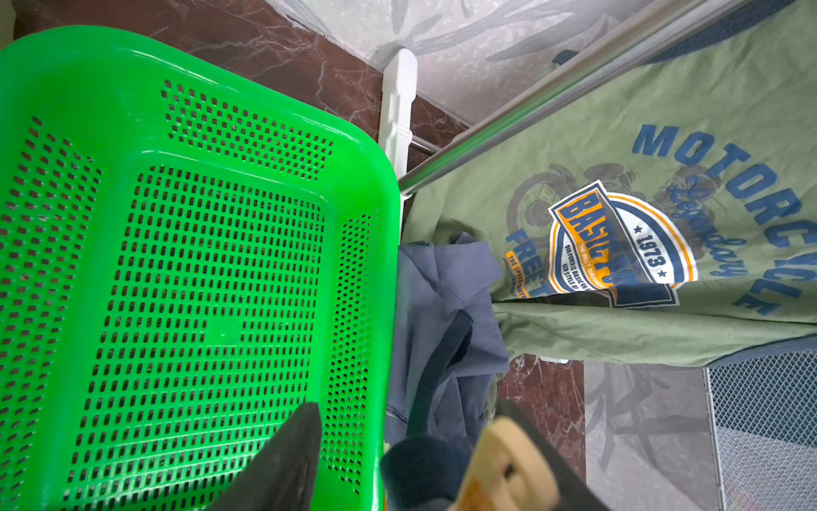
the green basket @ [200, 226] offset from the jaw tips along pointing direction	19.2 centimetres
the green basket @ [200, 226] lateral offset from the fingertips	19.6 centimetres to the left
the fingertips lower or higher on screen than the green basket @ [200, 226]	lower
